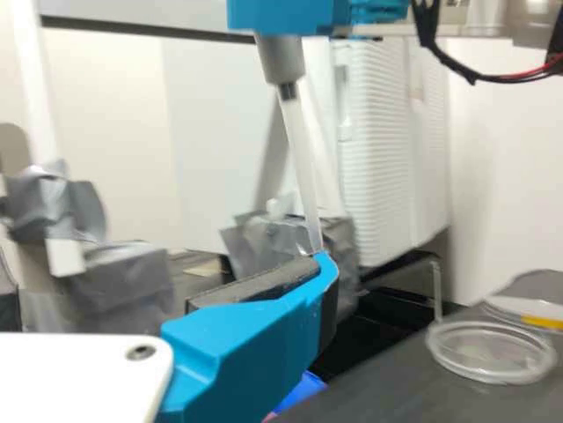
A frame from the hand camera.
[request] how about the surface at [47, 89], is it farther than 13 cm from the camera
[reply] yes
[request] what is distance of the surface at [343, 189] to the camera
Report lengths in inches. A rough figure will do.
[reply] Its depth is about 19 in.
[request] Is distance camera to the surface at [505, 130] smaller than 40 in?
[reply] yes
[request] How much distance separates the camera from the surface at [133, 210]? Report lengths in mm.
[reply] Roughly 933 mm from the viewpoint.
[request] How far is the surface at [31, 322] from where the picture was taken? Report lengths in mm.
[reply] 316 mm.
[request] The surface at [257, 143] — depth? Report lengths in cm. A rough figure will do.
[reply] The depth is 57 cm.
